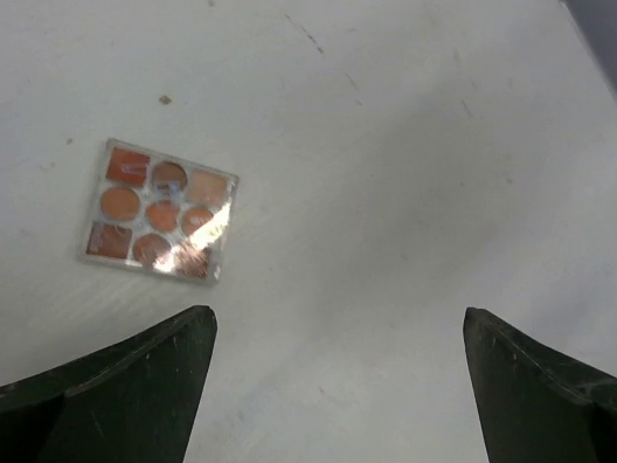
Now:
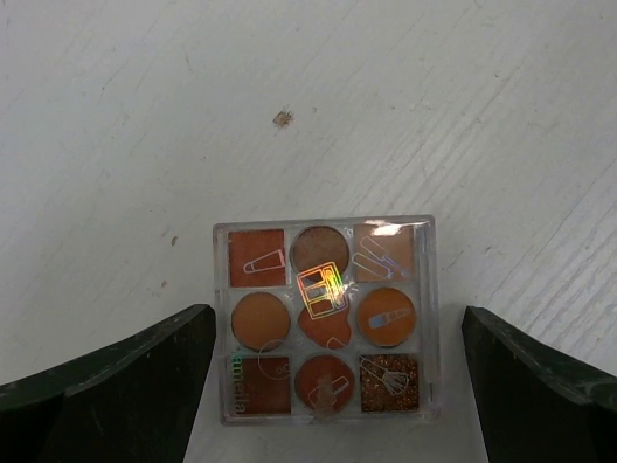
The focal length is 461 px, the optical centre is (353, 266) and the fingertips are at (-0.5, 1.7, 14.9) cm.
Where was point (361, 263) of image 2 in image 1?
[193, 188]
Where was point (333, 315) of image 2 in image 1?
[168, 212]
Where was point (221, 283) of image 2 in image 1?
[101, 173]
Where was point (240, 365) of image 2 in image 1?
[100, 226]
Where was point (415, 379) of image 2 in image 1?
[207, 260]
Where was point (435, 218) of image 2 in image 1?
[239, 179]
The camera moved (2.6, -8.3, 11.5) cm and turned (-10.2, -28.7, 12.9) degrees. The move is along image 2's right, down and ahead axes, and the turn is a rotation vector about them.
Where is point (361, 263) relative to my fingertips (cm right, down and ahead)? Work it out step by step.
In image 1: (193, 188)
Lens distortion: small
Corrected for the turn = (193, 188) rotated by (10.2, 28.7, -12.9) degrees = (405, 118)
Shift in y = 118 - 263 = -145 px
Pixels from centre = 118 - 266 = -148 px
Depth = (focal length * move down - pixels from centre * move ahead) / shift = (461 * (-8.3) - (-148) * 11.5) / (-145) = (-3826.3 - (-1702)) / (-145) = -2124.3 / (-145) = 14.7 cm
Right of the camera = (x - centre x) * depth / focal length = (361 - 353) * 14.7 / 461 = 0.3 cm
Down from the camera = (y - centre y) * depth / focal length = (263 - 266) * 14.7 / 461 = -0.1 cm
From the fingertips = (right, down, depth) - fingertips = (0.3, -0.1, 14.7) - (-0.5, 1.7, 14.9) = (0.8, -1.8, -0.2) cm
Would the fingertips close on that exact spot? maybe
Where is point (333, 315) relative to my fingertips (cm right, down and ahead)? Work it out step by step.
In image 1: (168, 212)
Lens distortion: small
Corrected for the turn = (168, 212) rotated by (10.2, 28.7, -12.9) degrees = (389, 148)
Shift in y = 148 - 315 = -167 px
Pixels from centre = 148 - 266 = -118 px
Depth = (focal length * move down - pixels from centre * move ahead) / shift = (461 * (-8.3) - (-118) * 11.5) / (-167) = (-3826.3 - (-1357)) / (-167) = -2469.3 / (-167) = 14.8 cm
Right of the camera = (x - centre x) * depth / focal length = (333 - 353) * 14.8 / 461 = -0.6 cm
Down from the camera = (y - centre y) * depth / focal length = (315 - 266) * 14.8 / 461 = 1.6 cm
From the fingertips = (right, down, depth) - fingertips = (-0.6, 1.6, 14.8) - (-0.5, 1.7, 14.9) = (-0.1, -0.1, -0.1) cm
Would the fingertips close on that exact spot? yes
